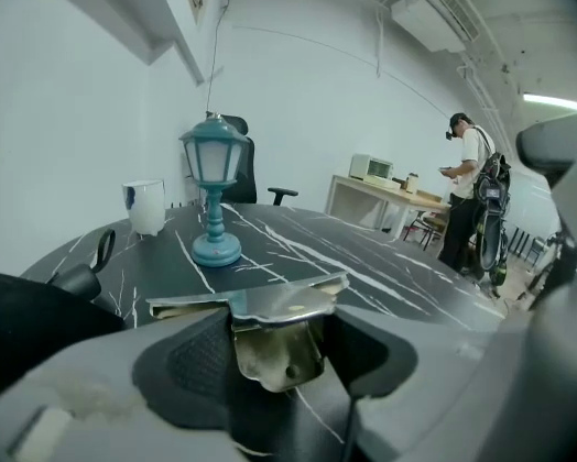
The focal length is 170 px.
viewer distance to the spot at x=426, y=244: 168.8 centimeters
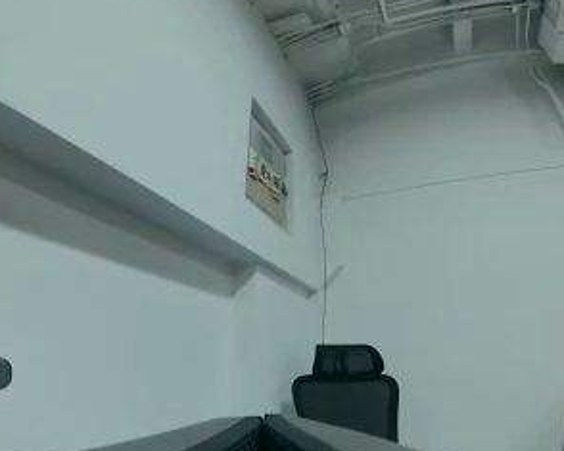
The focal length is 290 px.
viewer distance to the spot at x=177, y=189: 75.1 centimeters
